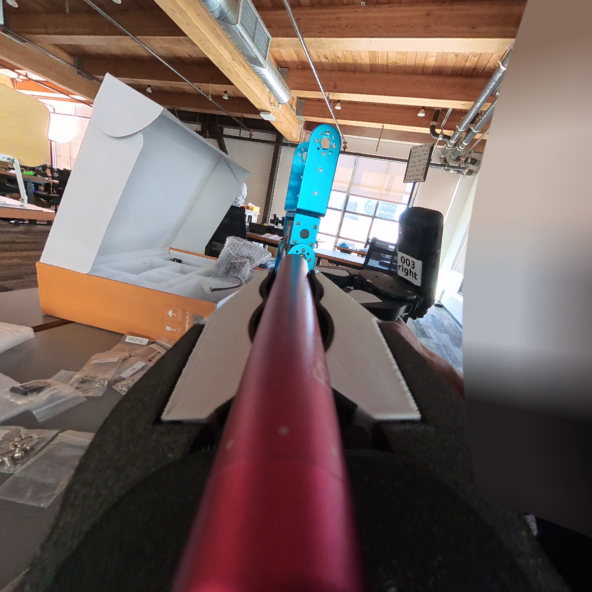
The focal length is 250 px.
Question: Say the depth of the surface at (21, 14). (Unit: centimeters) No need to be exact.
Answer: 437

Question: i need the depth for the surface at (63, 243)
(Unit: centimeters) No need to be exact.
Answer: 37

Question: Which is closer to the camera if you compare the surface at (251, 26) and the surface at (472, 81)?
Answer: surface at (251, 26)

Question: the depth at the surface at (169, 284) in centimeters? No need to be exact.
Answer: 46

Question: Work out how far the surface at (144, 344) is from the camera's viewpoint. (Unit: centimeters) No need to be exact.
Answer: 37

